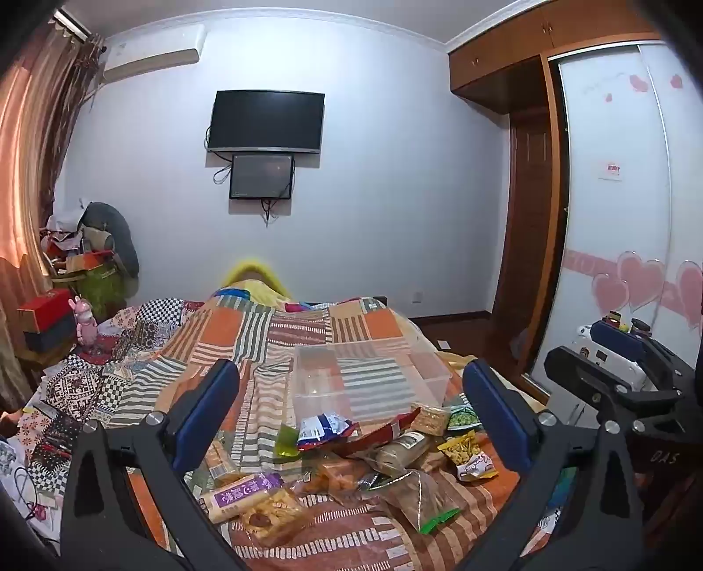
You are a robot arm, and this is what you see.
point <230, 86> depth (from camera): 1.29 m.
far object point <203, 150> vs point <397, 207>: Point <397, 207>.
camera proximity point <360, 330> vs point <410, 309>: Point <360, 330>.
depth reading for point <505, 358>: 1.70 m.
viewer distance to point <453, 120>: 1.80 m.
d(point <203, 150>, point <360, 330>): 1.48 m.
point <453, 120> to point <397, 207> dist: 0.93 m.
